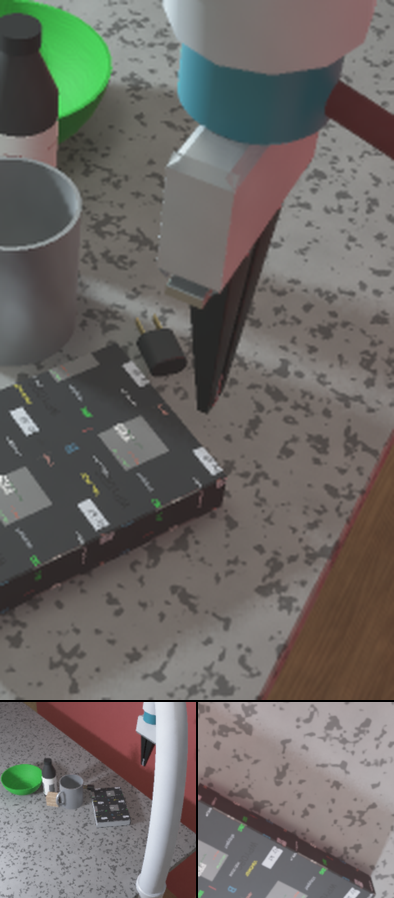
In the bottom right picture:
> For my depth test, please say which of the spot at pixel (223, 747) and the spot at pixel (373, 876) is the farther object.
the spot at pixel (373, 876)
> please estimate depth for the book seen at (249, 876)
0.335 metres
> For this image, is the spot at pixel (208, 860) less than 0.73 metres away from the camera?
yes
